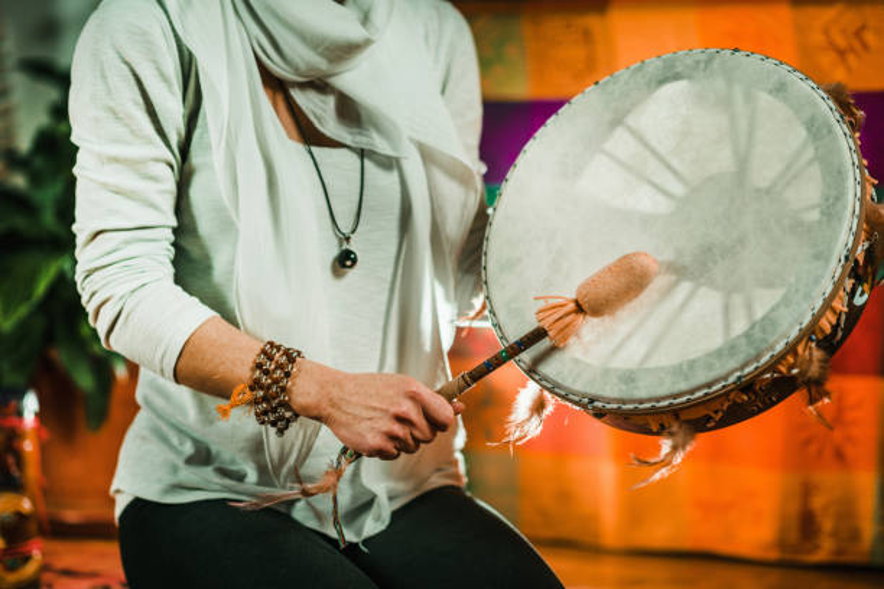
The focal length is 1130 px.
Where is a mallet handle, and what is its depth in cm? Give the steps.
Location: (475, 374)
Edges: (340, 458), (545, 329)
Span in pixels = √((545 − 340)² + (458 − 329)²) = 242 px
True span ≈ 21.7 cm
Depth = focal length × true span / span in pixels = 1130 × 21.7 / 242 = 101.3 cm
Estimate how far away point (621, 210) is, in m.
1.083
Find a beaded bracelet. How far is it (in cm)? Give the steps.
Location: (267, 387)
Edges: (257, 422), (283, 347)
Span in pixels = √((283 − 257)² + (422 − 347)²) = 79 px
True span ≈ 7.1 cm
Depth = focal length × true span / span in pixels = 1130 × 7.1 / 79 = 101.6 cm
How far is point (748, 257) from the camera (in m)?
0.988
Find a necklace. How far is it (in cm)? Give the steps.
Location: (343, 236)
Edges: (280, 81), (358, 260)
Span in pixels = √((358 − 280)² + (260 − 81)²) = 195 px
True span ≈ 20.3 cm
Depth = focal length × true span / span in pixels = 1130 × 20.3 / 195 = 117.6 cm
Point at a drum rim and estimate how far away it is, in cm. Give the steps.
Location: (753, 365)
Edges: (542, 386), (854, 140)
Span in pixels = √((854 − 542)² + (386 − 140)²) = 397 px
True span ≈ 32.7 cm
Depth = focal length × true span / span in pixels = 1130 × 32.7 / 397 = 93.1 cm
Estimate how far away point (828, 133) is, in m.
0.959
